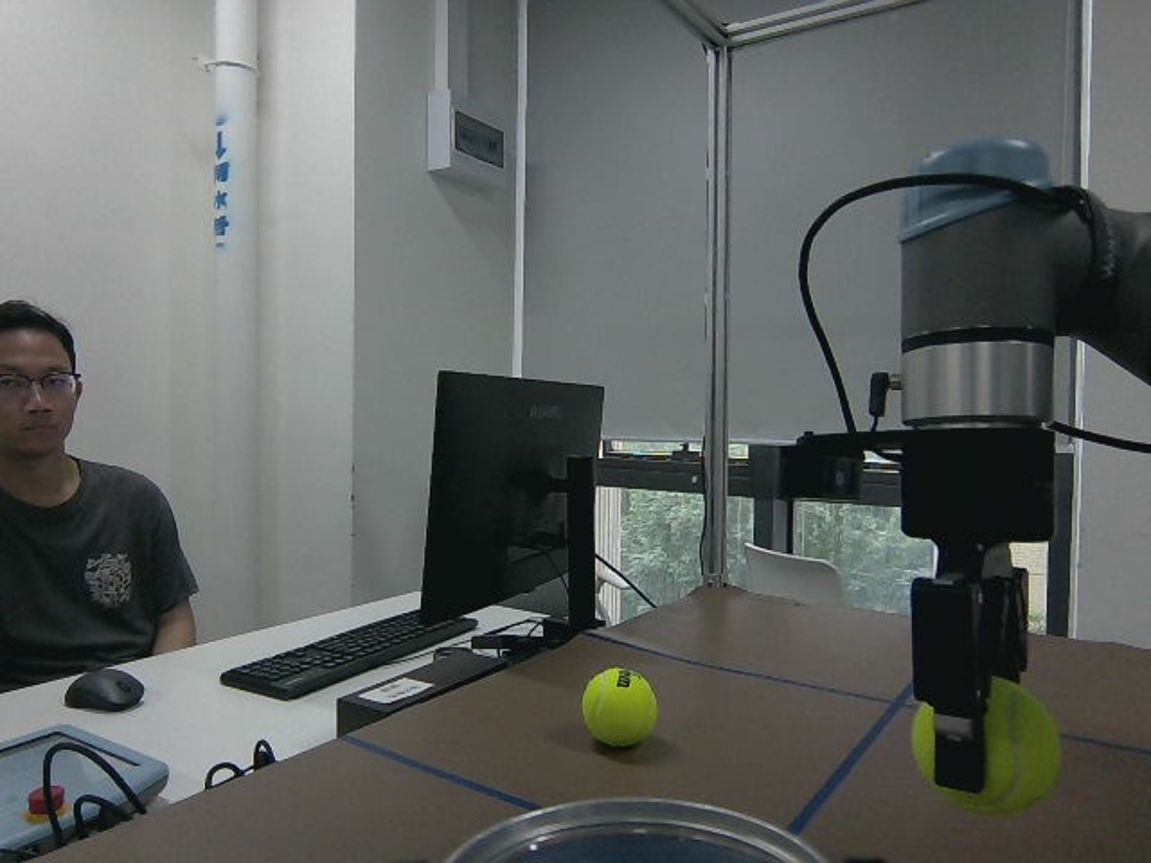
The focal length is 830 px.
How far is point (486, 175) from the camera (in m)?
2.750
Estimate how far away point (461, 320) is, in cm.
273.1
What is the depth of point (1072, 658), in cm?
102.5
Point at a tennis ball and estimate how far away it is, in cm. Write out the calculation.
Pixel: (621, 711)
Opposite edges: (602, 674), (636, 741)
Size in pixels = √((636 − 602)² + (741 − 674)²) = 75 px
Real size ≈ 6.4 cm
Distance from the camera = focal length × real size ÷ size in pixels = 830 × 6.4 ÷ 75 = 70.8 cm
